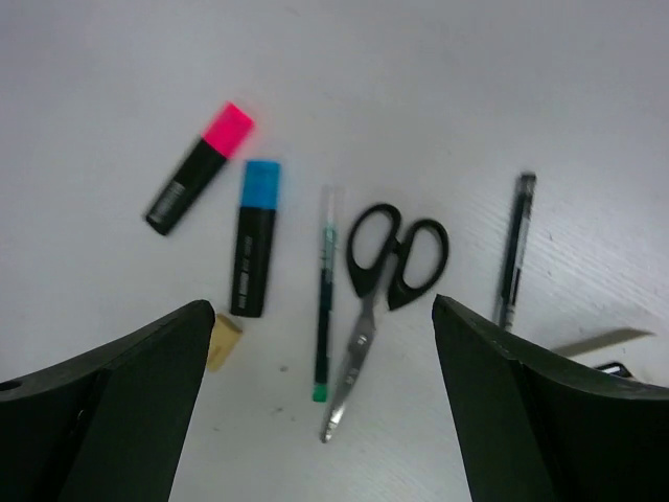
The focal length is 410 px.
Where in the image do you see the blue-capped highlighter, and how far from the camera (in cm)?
(254, 243), 27.1 cm

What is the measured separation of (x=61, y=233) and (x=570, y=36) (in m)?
0.39

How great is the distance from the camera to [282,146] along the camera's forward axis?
0.941ft

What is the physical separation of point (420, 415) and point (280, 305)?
11.3 cm

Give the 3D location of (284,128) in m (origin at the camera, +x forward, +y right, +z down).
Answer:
(0.288, -0.036, -0.088)

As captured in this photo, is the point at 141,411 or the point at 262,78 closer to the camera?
the point at 141,411

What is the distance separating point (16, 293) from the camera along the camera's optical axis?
0.32m

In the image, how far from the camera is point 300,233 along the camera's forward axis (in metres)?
0.28

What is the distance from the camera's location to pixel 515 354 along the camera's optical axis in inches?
3.58

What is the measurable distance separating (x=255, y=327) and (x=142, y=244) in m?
0.11

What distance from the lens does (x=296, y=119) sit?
287 mm

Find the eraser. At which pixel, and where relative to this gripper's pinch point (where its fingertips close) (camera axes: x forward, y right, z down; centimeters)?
[226,340], offset (12.3, -6.7, 3.8)

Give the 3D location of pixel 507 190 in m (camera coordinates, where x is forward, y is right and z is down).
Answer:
(0.255, 0.106, -0.039)

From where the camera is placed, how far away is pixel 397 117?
272 mm

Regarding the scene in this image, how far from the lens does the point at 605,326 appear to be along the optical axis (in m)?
0.24

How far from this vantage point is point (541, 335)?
0.24m

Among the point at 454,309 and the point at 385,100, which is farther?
the point at 385,100

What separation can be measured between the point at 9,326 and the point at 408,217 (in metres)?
0.32

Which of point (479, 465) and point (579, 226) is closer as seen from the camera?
point (479, 465)
